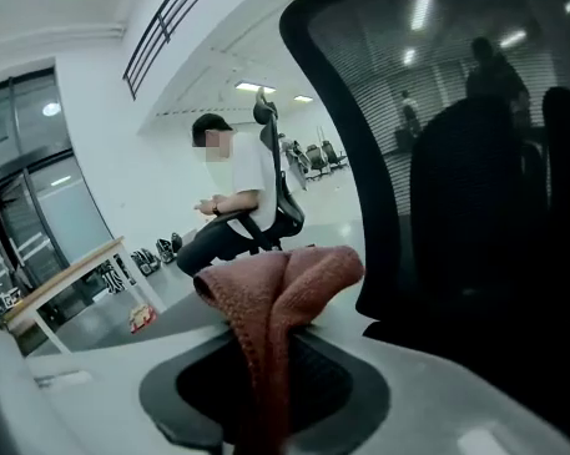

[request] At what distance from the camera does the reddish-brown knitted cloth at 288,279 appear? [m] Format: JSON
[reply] {"estimate_m": 0.10}
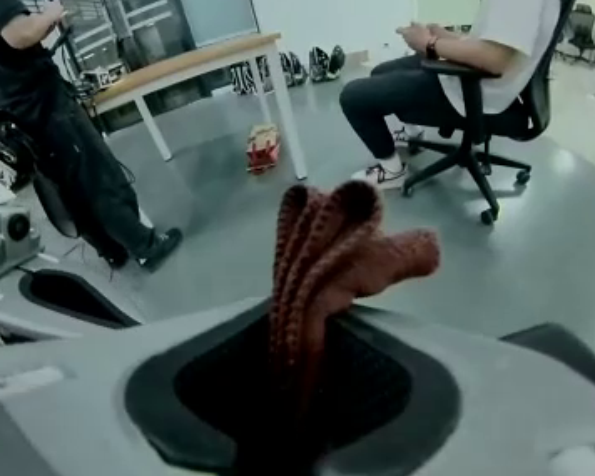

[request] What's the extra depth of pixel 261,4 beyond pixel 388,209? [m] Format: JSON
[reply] {"estimate_m": 1.08}
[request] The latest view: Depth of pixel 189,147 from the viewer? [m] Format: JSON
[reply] {"estimate_m": 1.95}
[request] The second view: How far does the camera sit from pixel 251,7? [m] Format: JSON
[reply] {"estimate_m": 2.28}
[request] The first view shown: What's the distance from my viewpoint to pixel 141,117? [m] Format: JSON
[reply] {"estimate_m": 2.41}
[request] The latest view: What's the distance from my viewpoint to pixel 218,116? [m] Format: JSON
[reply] {"estimate_m": 2.37}
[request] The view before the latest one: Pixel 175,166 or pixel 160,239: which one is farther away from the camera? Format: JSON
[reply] {"estimate": "pixel 175,166"}
